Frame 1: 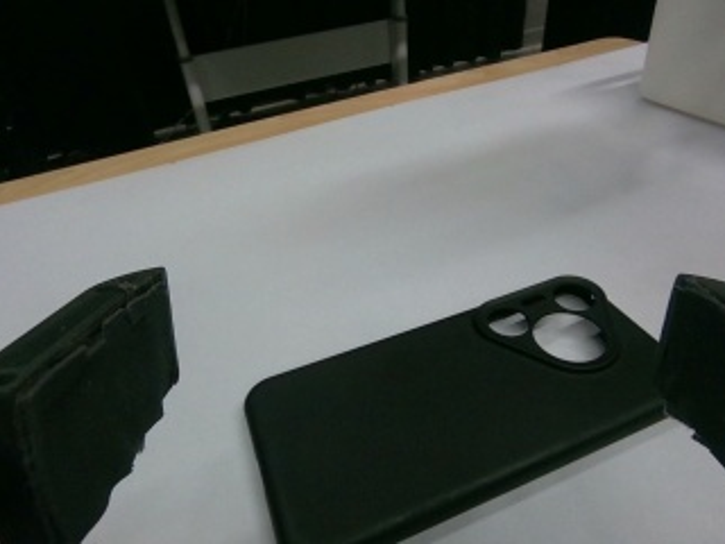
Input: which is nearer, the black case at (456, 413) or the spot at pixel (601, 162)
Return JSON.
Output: {"result": "black case at (456, 413)"}
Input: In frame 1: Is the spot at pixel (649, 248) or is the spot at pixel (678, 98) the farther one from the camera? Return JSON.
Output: {"result": "spot at pixel (678, 98)"}
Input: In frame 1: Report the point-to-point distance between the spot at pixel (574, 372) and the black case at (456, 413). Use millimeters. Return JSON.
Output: {"result_mm": 51}
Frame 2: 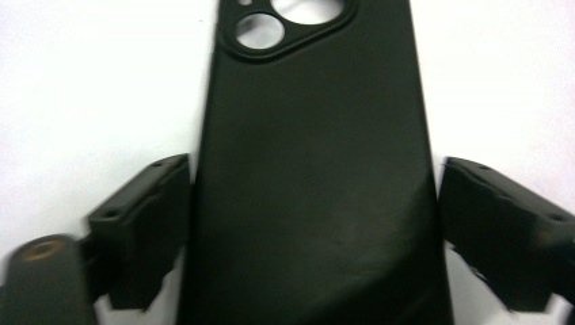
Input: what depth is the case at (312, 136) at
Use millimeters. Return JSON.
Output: {"result_mm": 96}
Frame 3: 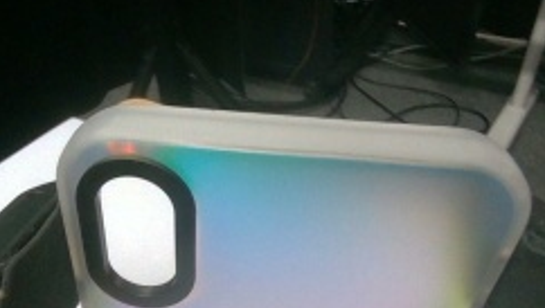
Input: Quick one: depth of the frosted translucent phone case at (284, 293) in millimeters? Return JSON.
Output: {"result_mm": 77}
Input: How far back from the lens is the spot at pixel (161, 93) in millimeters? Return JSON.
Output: {"result_mm": 1654}
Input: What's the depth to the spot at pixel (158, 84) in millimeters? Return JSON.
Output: {"result_mm": 1630}
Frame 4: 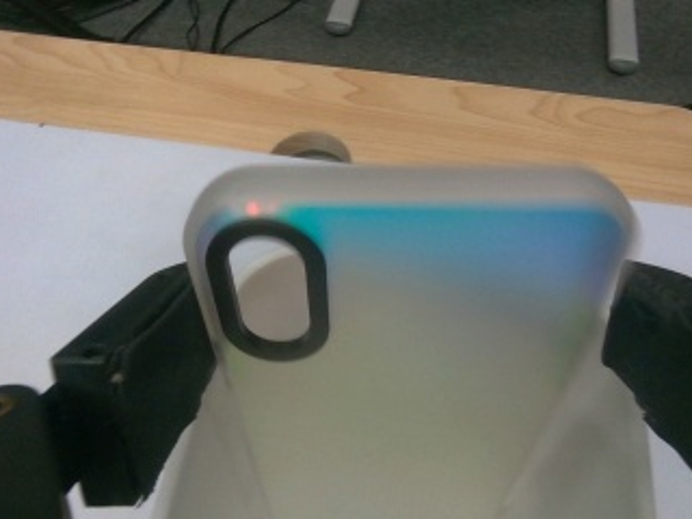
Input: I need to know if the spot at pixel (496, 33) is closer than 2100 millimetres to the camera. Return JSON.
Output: {"result": true}
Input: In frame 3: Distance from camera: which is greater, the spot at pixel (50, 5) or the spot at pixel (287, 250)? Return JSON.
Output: {"result": "spot at pixel (50, 5)"}
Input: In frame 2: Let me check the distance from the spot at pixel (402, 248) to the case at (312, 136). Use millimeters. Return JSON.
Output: {"result_mm": 43}
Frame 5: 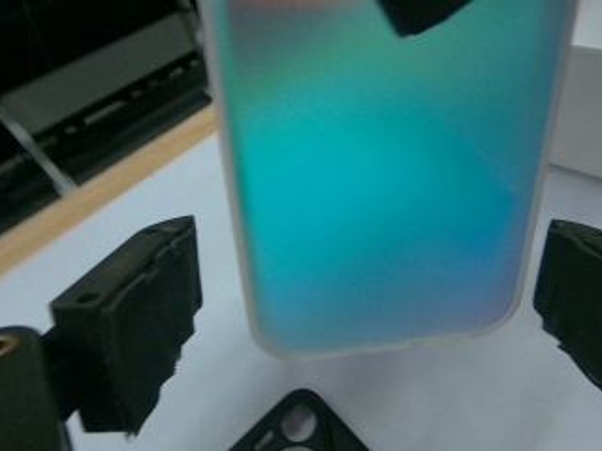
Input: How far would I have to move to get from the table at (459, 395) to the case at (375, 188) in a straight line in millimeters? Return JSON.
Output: {"result_mm": 156}
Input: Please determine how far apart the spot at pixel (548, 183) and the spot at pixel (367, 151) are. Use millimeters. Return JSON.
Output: {"result_mm": 253}
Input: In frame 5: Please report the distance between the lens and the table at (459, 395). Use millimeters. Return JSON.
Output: {"result_mm": 201}
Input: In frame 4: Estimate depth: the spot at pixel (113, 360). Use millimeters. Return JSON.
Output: {"result_mm": 63}
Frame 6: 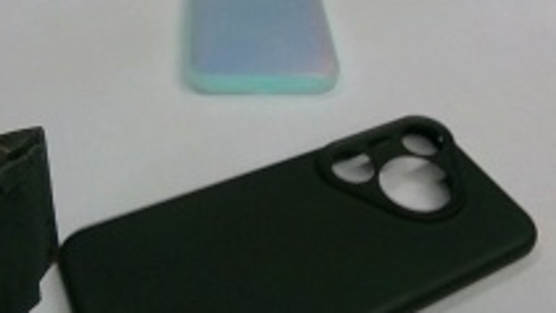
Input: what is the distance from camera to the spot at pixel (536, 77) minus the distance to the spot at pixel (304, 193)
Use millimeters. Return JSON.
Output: {"result_mm": 80}
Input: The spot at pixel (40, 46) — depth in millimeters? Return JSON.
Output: {"result_mm": 293}
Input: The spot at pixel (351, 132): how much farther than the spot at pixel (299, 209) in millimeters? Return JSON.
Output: {"result_mm": 46}
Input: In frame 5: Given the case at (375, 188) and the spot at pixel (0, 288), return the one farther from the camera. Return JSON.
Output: {"result": "spot at pixel (0, 288)"}
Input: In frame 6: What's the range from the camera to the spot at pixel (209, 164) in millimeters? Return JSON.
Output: {"result_mm": 243}
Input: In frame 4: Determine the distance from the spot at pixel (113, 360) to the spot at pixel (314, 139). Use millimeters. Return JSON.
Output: {"result_mm": 239}
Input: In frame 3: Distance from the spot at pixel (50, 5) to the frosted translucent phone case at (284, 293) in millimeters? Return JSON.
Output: {"result_mm": 1380}
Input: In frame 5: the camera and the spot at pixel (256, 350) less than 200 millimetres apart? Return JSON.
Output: {"result": false}
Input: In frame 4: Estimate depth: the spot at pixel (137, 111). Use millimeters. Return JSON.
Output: {"result_mm": 307}
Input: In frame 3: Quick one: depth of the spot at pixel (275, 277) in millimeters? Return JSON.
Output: {"result_mm": 75}
